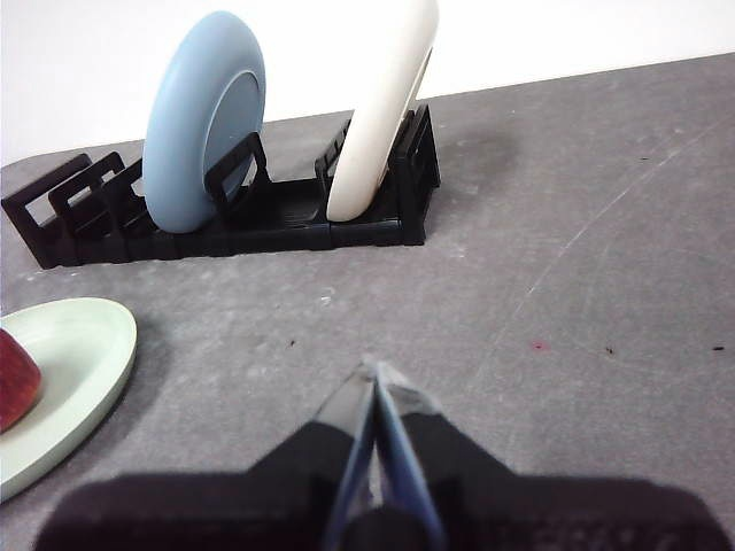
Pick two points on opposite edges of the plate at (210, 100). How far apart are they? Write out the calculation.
Physical size ~ 17.7 cm
Opposite edges: (154, 219), (249, 28)
Size in pixels = sqrt((249 - 154)**2 + (219 - 28)**2) = 213 px
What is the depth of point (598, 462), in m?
0.23
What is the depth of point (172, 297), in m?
0.43
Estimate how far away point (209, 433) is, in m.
0.30
